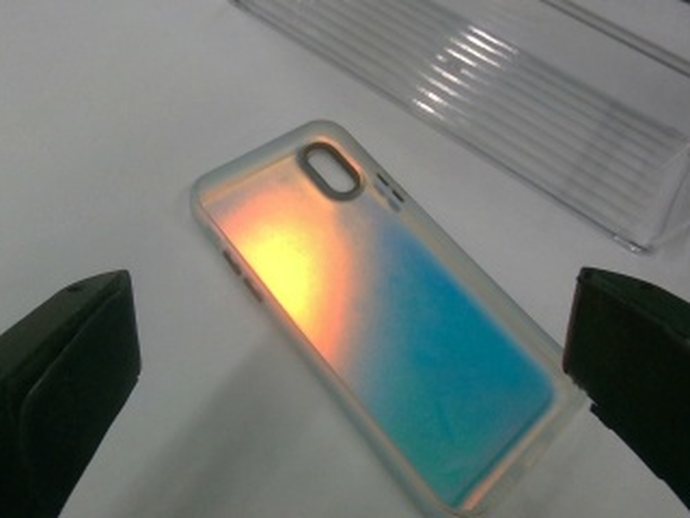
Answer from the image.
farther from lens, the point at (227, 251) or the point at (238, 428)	the point at (227, 251)
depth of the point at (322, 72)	23.5 cm
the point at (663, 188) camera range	23.7 cm
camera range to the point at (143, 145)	18.9 cm
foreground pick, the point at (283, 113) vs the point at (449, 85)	the point at (283, 113)
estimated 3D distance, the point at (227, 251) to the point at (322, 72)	11.5 cm
